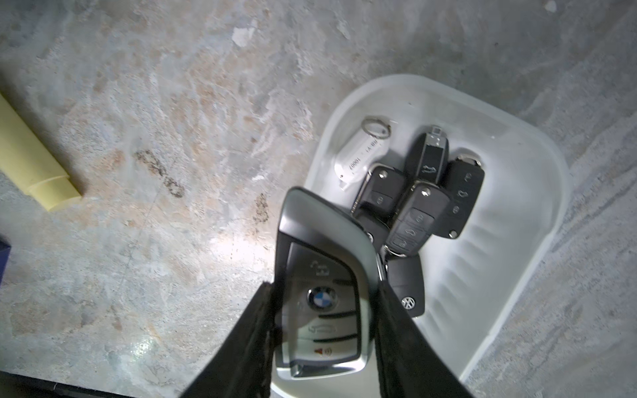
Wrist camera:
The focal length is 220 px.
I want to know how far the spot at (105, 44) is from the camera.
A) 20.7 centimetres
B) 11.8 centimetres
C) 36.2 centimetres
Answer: A) 20.7 centimetres
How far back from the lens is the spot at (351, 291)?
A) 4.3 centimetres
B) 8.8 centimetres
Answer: B) 8.8 centimetres
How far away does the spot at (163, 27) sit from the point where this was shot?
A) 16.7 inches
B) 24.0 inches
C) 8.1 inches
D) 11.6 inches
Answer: C) 8.1 inches
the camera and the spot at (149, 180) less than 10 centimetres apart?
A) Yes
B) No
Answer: B) No
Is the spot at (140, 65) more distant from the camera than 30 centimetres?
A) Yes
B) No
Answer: B) No
